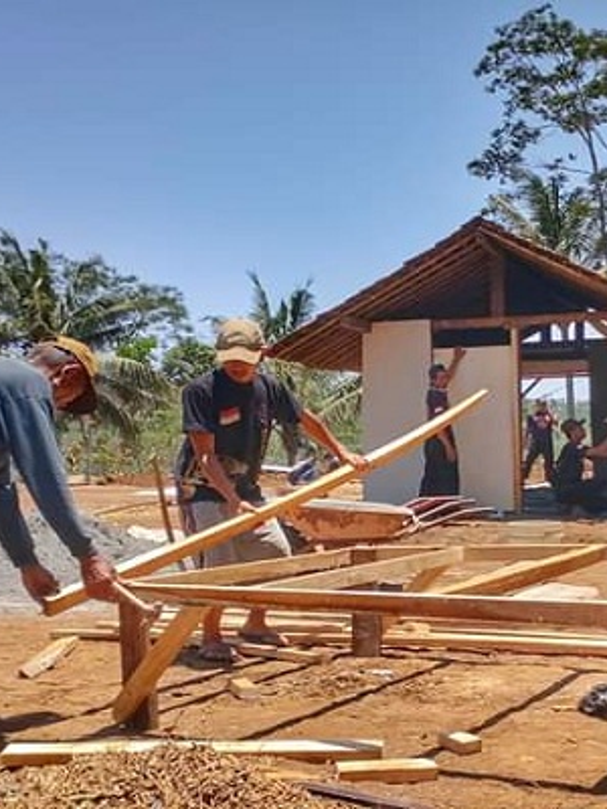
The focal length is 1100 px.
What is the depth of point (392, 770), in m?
3.289
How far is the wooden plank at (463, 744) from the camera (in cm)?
362.7
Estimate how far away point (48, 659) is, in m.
5.387
